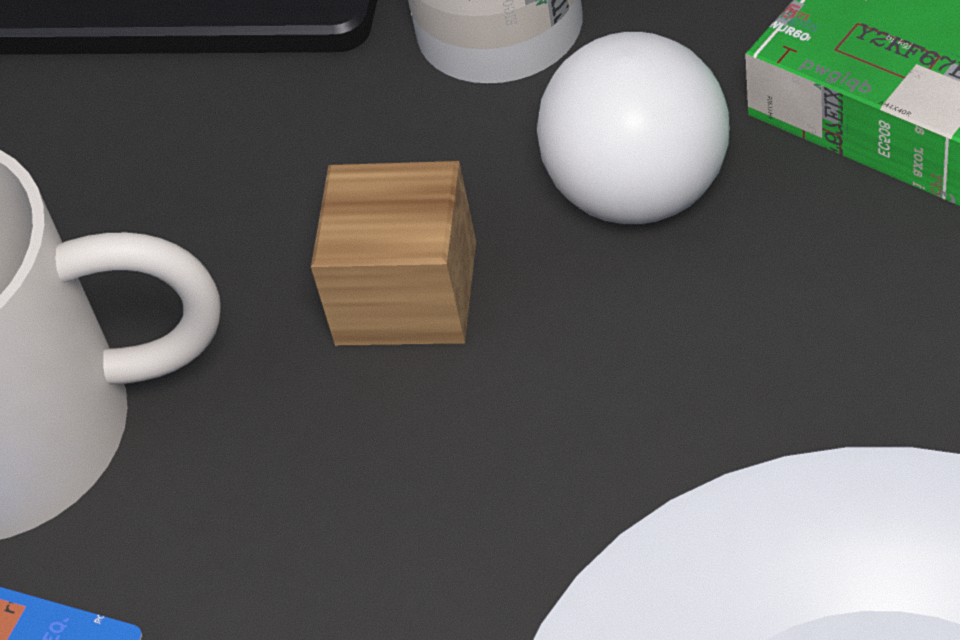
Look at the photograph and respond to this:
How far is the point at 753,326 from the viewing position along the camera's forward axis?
0.58m

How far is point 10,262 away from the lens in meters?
0.59

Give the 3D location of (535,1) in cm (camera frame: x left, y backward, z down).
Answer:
(-1.7, -63.7, -9.7)

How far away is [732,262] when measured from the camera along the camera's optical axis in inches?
23.63

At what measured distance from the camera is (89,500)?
1.898ft

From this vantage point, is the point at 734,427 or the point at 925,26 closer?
the point at 734,427

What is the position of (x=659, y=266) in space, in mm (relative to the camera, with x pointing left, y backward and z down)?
(-52, -603, -15)

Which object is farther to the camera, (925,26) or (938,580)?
(925,26)

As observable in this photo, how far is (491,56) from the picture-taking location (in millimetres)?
649

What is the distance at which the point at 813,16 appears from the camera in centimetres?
61.8

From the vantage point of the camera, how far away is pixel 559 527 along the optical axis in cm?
55.2

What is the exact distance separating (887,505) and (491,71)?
204 mm

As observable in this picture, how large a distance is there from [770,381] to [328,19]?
7.72 inches

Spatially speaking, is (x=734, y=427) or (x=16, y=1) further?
(x=16, y=1)

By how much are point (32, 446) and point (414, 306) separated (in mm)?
111

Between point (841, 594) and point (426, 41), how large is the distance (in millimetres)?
234

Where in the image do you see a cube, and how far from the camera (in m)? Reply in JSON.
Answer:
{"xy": [395, 253], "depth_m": 0.569}

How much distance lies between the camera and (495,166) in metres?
0.64
